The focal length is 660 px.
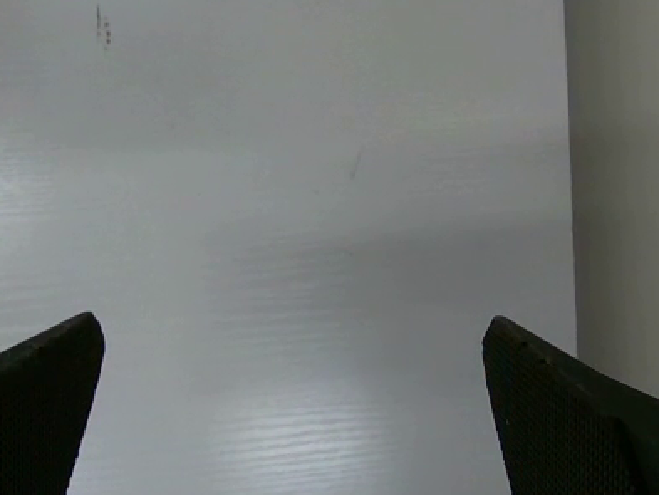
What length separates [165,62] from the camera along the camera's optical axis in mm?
298

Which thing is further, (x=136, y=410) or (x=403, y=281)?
(x=403, y=281)

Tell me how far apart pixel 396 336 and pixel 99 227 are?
0.507ft

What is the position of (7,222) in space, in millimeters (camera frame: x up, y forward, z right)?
(11, 288, -143)

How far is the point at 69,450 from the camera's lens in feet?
0.424

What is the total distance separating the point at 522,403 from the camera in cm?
12.1

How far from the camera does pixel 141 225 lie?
0.302m

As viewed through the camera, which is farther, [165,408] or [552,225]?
[552,225]

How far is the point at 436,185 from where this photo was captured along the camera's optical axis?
1.101ft

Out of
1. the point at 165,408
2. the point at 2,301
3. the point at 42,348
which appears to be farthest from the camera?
the point at 165,408

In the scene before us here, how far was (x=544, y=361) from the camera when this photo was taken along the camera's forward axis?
11.3cm

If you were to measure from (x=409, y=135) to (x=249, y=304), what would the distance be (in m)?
0.116

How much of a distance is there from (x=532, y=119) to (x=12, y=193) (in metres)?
0.257

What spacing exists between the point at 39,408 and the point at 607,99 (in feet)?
1.094

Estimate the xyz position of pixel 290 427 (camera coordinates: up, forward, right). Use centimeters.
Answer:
(-9.0, 32.9, -1.9)

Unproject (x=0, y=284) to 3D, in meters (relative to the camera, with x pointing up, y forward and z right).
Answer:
(-0.016, 0.290, -0.147)

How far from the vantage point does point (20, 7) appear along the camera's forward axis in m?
0.282

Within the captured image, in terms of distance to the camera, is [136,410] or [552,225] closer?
[136,410]

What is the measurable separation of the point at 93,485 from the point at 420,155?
0.737ft

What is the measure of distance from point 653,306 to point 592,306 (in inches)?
1.23

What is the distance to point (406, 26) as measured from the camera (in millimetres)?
324

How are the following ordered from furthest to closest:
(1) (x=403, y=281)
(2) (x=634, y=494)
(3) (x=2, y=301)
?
(1) (x=403, y=281), (3) (x=2, y=301), (2) (x=634, y=494)

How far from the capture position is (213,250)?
311 mm
